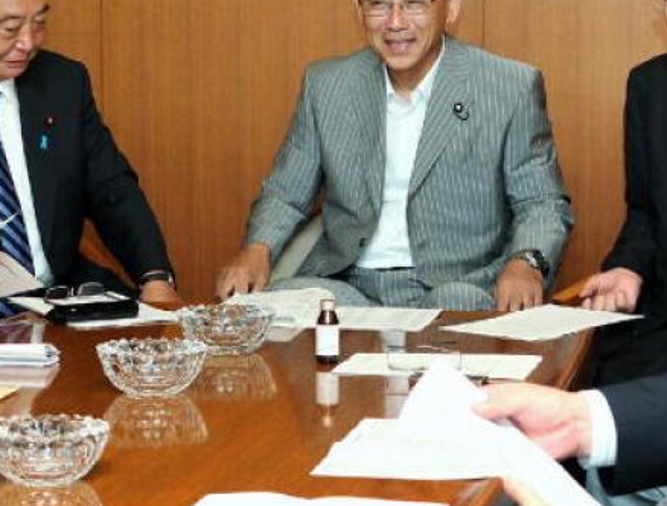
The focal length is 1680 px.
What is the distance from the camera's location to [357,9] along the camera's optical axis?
634 cm

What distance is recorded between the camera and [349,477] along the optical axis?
8.22ft

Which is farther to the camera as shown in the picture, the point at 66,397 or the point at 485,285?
the point at 485,285

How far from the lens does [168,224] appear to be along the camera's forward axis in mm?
6662

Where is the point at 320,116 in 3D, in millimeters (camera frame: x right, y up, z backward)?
(-42, 440, -5454)

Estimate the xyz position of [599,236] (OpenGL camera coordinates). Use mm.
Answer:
(991, 60, -6258)

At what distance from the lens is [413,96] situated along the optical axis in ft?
17.9

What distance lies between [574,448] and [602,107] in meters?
3.48

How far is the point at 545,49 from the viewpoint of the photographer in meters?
6.17

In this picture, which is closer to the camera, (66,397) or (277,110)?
(66,397)

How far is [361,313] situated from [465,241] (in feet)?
4.00

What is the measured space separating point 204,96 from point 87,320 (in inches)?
105

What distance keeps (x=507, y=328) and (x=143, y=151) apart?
2955 millimetres

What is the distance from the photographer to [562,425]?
2.83 m

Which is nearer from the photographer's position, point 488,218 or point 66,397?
point 66,397

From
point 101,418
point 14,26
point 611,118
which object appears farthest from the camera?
point 611,118

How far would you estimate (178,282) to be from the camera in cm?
669

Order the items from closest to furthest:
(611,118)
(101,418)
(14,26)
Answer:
1. (101,418)
2. (14,26)
3. (611,118)

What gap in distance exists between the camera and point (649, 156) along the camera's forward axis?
5.10 metres

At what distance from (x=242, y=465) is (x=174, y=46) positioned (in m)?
4.10

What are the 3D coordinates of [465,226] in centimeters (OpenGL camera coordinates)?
(42, 8, -532)

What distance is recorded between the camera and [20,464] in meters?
2.43

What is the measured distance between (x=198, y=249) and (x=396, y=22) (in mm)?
1737
